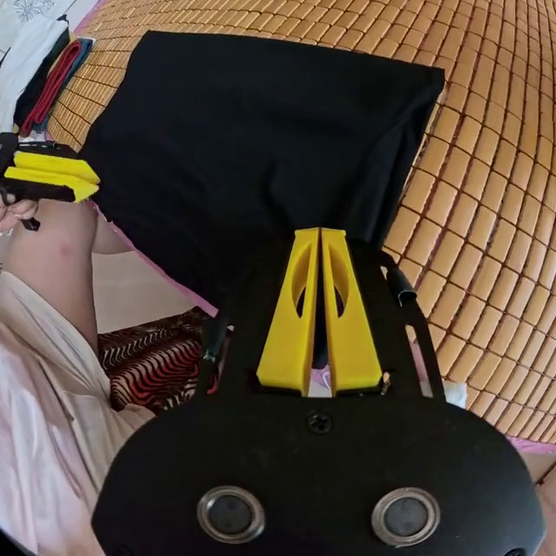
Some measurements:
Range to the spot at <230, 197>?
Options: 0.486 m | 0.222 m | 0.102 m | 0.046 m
0.222 m
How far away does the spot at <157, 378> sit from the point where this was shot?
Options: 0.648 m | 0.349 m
0.349 m
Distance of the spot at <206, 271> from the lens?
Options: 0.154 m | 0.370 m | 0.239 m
0.239 m
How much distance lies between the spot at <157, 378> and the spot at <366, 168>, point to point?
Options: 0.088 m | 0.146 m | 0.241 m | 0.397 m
0.397 m
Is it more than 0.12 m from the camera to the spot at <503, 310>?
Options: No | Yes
Yes
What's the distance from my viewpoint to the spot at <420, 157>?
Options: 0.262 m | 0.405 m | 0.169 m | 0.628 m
0.169 m
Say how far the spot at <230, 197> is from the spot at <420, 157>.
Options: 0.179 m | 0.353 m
0.179 m
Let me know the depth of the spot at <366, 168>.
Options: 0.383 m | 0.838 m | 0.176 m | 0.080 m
0.176 m
